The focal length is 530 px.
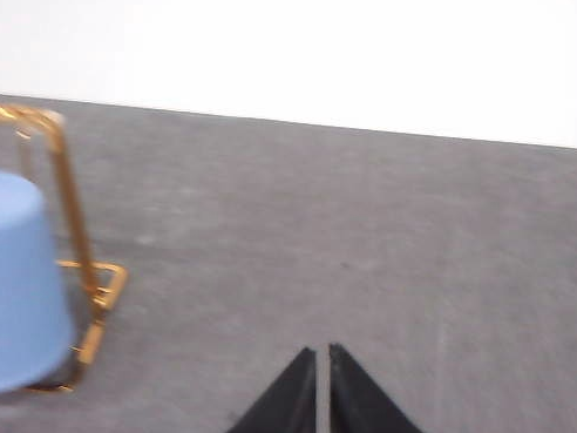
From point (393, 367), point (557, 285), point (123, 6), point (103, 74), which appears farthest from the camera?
point (103, 74)

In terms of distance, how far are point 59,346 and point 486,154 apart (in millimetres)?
546

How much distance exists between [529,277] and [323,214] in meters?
0.208

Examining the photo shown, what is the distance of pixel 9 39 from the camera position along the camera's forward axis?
2.328 feet

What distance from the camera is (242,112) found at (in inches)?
28.58

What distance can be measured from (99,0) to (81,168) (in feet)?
0.723

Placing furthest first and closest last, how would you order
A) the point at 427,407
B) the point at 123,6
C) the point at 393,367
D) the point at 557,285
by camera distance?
the point at 123,6 → the point at 557,285 → the point at 393,367 → the point at 427,407

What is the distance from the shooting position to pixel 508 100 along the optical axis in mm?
671

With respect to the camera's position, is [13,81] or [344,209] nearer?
[344,209]

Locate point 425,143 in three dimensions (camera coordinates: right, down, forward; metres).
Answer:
(0.179, -0.096, 0.691)

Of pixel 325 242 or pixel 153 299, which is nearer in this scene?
pixel 153 299

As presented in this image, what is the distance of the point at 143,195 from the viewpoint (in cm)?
55.9

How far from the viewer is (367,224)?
0.535m

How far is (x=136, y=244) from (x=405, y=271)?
0.809 feet

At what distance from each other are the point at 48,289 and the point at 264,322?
16.5 cm

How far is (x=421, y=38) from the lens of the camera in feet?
2.112

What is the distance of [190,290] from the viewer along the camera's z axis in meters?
0.447

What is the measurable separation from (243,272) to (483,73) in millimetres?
410

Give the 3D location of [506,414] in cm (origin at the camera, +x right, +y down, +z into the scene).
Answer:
(15.1, 13.8, 35.7)

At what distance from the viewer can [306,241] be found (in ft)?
1.669

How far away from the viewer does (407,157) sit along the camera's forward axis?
0.657 metres

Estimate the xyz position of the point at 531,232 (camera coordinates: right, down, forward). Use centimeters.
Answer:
(25.2, 1.7, 53.6)

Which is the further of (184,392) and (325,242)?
(325,242)
